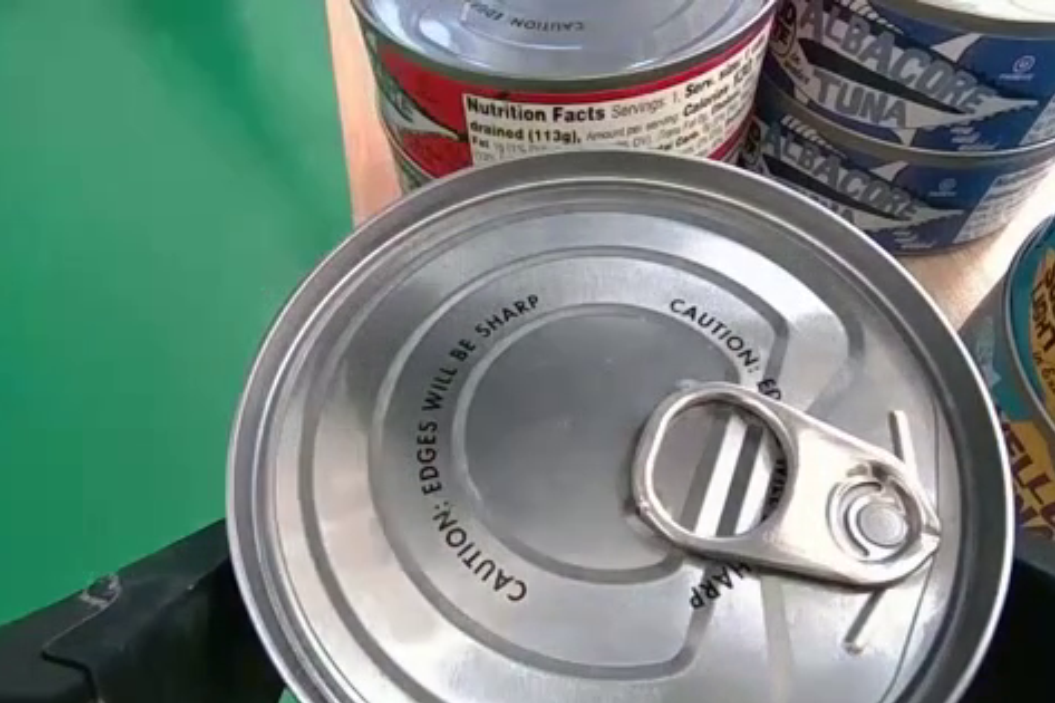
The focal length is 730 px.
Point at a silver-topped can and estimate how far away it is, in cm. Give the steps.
Pixel: (616, 469)
Edges: (230, 476), (1009, 476)
Size in the image = 1009 - 230 = 779 px
True size ~ 9.2 cm
Distance = focal length * true size / size in the image = 730 * 9.2 / 779 = 8.6 cm
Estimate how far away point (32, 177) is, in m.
0.40
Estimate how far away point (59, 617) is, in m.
0.07
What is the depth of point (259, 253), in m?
0.37
